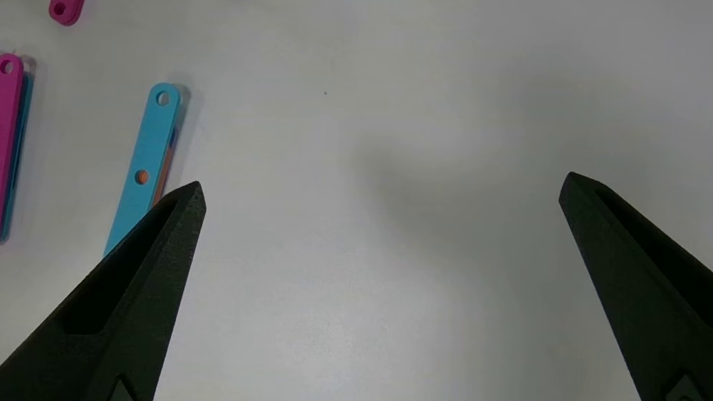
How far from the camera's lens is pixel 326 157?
277mm

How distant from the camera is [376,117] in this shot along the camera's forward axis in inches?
10.84

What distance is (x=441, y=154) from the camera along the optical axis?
0.880 ft

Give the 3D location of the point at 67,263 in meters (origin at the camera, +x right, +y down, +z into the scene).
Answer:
(-0.187, 0.041, 0.294)

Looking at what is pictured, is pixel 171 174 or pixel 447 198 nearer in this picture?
pixel 447 198

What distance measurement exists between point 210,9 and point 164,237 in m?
0.244

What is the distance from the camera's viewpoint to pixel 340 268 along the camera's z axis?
26.9 centimetres

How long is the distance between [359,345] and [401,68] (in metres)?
0.163

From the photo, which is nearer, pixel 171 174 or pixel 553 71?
pixel 553 71

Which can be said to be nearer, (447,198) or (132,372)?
(132,372)

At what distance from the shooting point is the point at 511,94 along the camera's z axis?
266 mm

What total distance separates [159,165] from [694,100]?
306mm

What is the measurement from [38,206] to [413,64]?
0.850 ft

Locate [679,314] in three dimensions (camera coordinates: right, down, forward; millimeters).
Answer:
(55, 19, 79)

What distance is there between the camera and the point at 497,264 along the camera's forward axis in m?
0.258

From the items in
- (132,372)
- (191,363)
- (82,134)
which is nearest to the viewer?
(132,372)

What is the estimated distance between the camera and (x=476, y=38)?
0.272 meters

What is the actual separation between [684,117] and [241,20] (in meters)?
0.262

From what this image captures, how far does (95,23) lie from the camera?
1.008ft

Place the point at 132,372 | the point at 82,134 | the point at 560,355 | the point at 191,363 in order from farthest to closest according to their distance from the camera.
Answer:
the point at 82,134
the point at 191,363
the point at 560,355
the point at 132,372

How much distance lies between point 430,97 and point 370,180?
6.0 centimetres

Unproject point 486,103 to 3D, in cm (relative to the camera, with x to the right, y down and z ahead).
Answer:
(7.4, -5.5, 26.8)

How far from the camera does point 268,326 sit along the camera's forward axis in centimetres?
27.1
